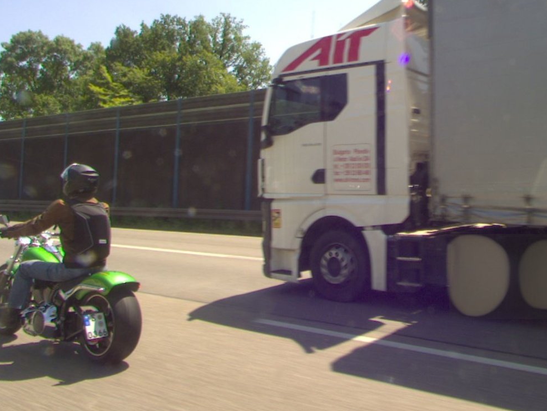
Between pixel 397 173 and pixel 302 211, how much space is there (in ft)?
5.05

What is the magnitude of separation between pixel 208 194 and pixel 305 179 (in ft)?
47.4

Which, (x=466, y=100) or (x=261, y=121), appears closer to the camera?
(x=466, y=100)

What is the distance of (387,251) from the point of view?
6645 millimetres

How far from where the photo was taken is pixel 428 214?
6167 mm

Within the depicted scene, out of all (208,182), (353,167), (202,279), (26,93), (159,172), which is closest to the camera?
(353,167)

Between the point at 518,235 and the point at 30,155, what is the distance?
92.4 feet

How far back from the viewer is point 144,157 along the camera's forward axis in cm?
2418

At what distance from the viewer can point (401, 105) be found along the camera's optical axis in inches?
252

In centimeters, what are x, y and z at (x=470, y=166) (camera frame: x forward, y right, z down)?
(577, 217, -41)

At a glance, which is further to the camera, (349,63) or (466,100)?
(349,63)

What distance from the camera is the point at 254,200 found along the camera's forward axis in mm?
19941

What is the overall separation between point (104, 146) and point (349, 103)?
2094 centimetres

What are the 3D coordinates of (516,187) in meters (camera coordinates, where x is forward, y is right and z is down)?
(5.43, 2.55, -0.17)

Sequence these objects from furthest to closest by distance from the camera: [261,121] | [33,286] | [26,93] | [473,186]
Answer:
[26,93]
[261,121]
[473,186]
[33,286]

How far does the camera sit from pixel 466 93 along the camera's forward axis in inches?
227

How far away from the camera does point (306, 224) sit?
24.3ft

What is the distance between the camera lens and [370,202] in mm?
6712

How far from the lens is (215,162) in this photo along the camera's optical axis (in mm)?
21334

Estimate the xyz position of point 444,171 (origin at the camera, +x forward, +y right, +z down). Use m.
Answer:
(6.98, 2.27, -0.42)

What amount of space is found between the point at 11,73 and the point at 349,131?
6920cm

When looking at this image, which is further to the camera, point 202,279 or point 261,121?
point 261,121

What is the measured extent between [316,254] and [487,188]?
8.43 ft
